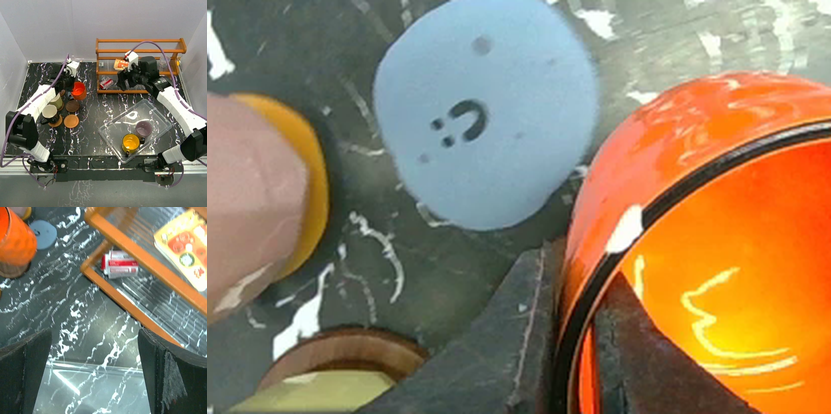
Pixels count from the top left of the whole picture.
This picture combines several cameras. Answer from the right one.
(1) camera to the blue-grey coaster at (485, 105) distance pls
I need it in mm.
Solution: I'd say 293 mm.
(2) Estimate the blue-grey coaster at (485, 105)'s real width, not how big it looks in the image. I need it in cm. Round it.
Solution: Roughly 8 cm.
